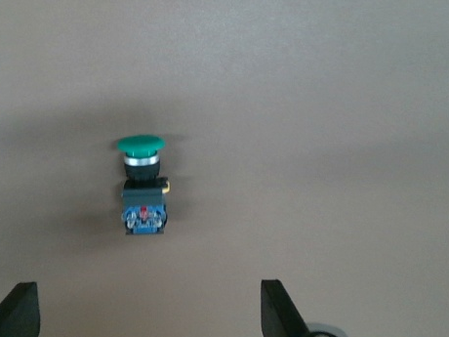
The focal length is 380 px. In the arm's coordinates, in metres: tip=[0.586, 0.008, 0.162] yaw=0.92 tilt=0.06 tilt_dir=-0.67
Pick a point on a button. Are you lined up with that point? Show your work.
Button: at (143, 189)
Going straight down, the gripper lands at: (160, 191)
Error right in the picture ≈ -0.013 m
Error up in the picture ≈ 0.003 m
Picture right, in the arm's axes = (cos(yaw), sin(yaw)) = (cos(0.92), sin(0.92)) = (0.606, 0.796)
Picture up, in the arm's axes = (-sin(yaw), cos(yaw)) = (-0.796, 0.606)
Move = error right × picture right + error up × picture up = -0.013 × (0.606, 0.796) + 0.003 × (-0.796, 0.606) = (-0.010, -0.009) m
Goal = tip + move = (0.586, 0.008) + (-0.010, -0.009) = (0.576, -0.001) m
Length of the move = √((-0.010)² + (-0.009)²) = 0.013 m
Lined up (within 0.02 m)? 0.013 < 0.02, so yes
